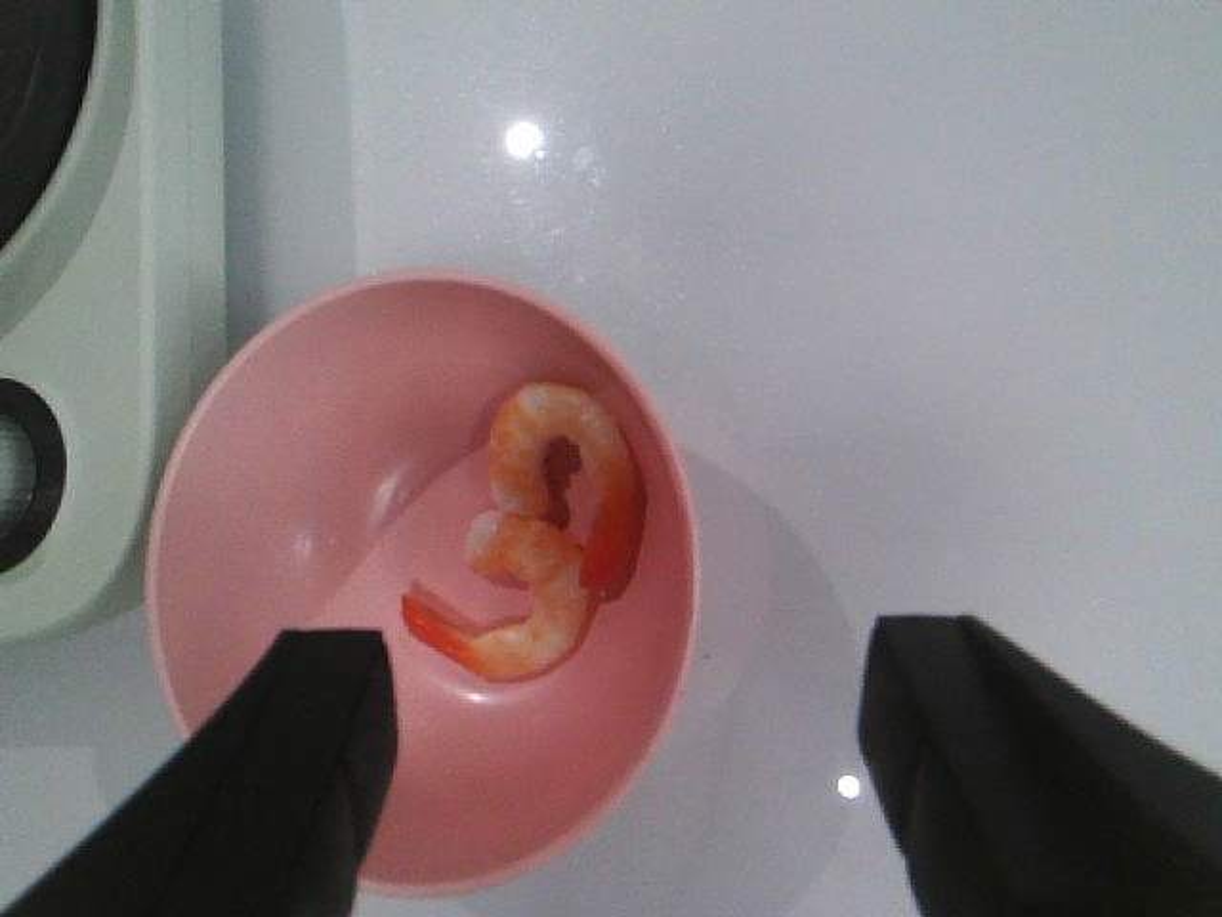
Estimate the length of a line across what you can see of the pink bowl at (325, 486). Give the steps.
True size ≈ 13.0 cm
Opposite edges: (212, 384), (648, 752)
Size in pixels = √((648 − 212)² + (752 − 384)²) = 571 px
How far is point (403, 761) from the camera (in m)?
0.241
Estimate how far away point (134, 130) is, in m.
0.241
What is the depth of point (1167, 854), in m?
0.066
